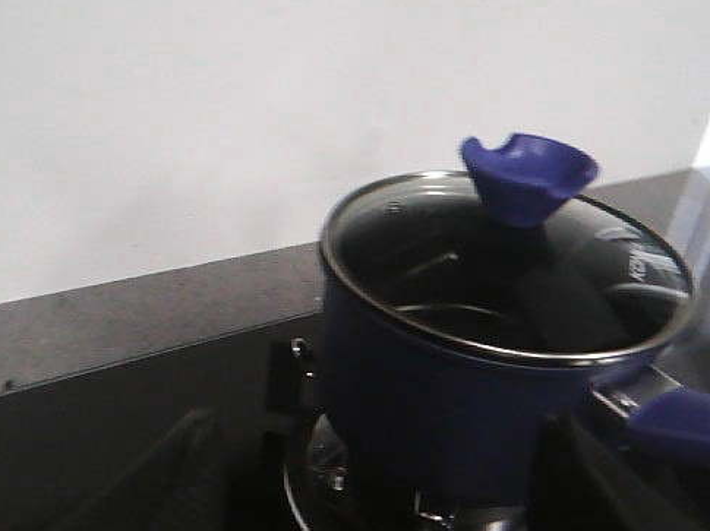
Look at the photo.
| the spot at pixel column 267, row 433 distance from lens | 42.5 cm |
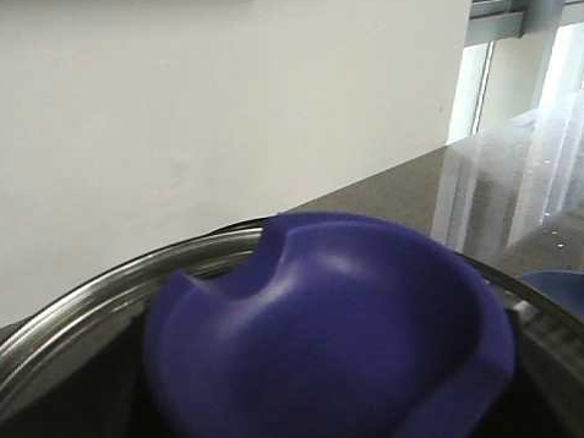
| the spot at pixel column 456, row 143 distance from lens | 89.1 cm |
